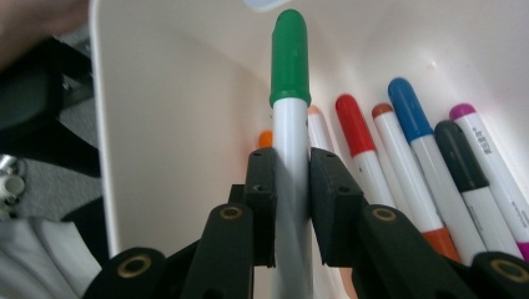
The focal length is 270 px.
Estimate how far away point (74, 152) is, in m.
0.401
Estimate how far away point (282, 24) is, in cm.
13.4
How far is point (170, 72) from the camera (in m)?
0.125
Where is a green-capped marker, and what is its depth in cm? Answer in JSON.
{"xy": [290, 75], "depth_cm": 11.5}
